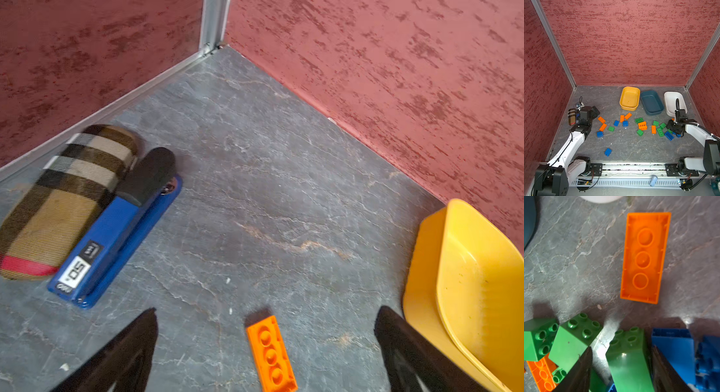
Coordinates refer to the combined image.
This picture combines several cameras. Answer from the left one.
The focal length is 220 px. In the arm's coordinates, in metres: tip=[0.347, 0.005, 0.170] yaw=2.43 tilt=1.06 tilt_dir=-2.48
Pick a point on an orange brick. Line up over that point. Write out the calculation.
Orange brick: at (272, 352)
Spot straight below the gripper: (211, 334)
Error right in the image ≈ 0.063 m
Error up in the image ≈ -0.015 m
Image right, in the arm's axes = (cos(yaw), sin(yaw)) = (cos(2.43), sin(2.43)) = (-0.757, 0.653)
Image up, in the arm's axes = (-sin(yaw), cos(yaw)) = (-0.653, -0.757)
Move = error right × image right + error up × image up = 0.063 × (-0.757, 0.653) + (-0.015) × (-0.653, -0.757) = (-0.038, 0.052) m
Goal = tip + move = (0.347, 0.005) + (-0.038, 0.052) = (0.309, 0.057) m
Length of the move = √((-0.038)² + 0.052²) = 0.064 m
Lined up before moving (within 0.02 m)? 0.064 ≥ 0.02, so no
